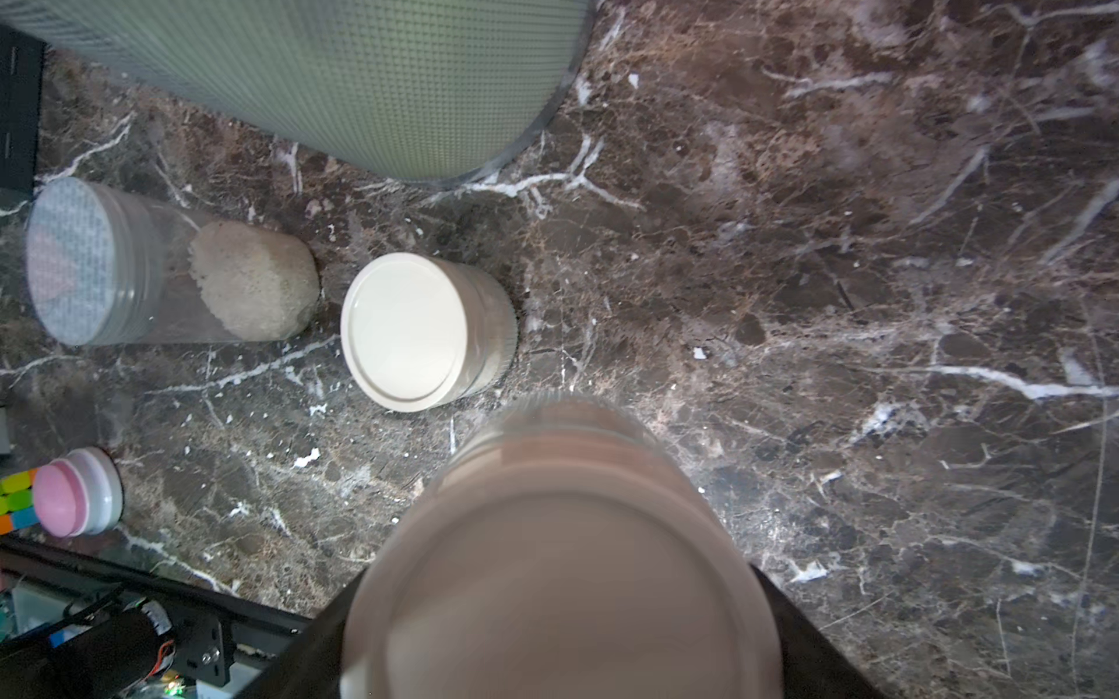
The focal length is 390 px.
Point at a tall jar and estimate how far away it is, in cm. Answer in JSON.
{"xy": [141, 270], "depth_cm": 20.9}
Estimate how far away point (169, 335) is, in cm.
24.0
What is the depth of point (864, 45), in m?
0.20
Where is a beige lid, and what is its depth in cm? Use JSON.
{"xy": [402, 309], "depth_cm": 20.5}
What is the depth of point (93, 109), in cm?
37.4
